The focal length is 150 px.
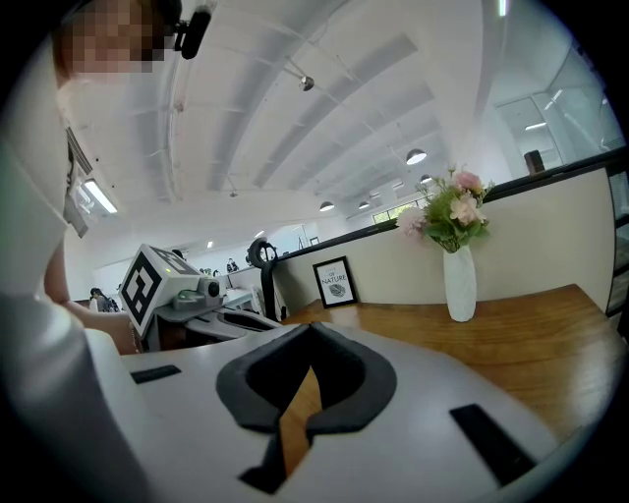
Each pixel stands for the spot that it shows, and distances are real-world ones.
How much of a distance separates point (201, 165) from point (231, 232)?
193.9 centimetres

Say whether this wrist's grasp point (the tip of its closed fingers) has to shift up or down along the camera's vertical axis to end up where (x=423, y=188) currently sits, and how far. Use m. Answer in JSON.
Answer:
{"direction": "up", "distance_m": 0.182}

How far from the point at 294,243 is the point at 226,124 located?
377.1cm

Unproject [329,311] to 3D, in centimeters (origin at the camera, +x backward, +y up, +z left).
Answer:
(-58.2, -26.0, -6.7)

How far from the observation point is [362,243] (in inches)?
21.58

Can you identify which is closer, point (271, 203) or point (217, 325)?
point (217, 325)

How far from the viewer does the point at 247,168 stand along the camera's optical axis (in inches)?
133.85

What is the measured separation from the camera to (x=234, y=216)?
3.892m

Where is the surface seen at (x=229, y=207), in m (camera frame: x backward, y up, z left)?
(-3.824, 1.174, 2.393)

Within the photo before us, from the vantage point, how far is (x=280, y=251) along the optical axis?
4.753 meters

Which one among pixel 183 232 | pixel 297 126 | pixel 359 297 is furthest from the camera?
pixel 183 232

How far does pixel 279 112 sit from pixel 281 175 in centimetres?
204.4

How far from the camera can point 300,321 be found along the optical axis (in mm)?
569

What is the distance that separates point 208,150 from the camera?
2.361 meters

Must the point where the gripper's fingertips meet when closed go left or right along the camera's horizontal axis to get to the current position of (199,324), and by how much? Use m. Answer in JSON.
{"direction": "left", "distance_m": 0.098}

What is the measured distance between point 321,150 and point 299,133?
2.891 feet

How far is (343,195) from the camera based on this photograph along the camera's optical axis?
5.677 metres

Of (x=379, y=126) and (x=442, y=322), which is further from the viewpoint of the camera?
(x=379, y=126)

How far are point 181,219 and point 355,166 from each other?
537.7cm

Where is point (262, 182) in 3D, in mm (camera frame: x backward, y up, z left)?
(-4144, 2022, 1530)

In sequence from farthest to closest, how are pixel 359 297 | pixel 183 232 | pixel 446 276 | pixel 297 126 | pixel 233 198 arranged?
pixel 233 198, pixel 183 232, pixel 297 126, pixel 359 297, pixel 446 276

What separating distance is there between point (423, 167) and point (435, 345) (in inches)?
238.93

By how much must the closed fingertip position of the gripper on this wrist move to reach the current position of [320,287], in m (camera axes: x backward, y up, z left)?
(-0.537, -0.117, -0.040)

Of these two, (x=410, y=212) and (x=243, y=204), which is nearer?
(x=410, y=212)

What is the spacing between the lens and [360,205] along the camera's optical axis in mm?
5609

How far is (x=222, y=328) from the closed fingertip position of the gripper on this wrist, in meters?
0.079

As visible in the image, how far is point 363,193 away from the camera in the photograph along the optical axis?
5.625 m
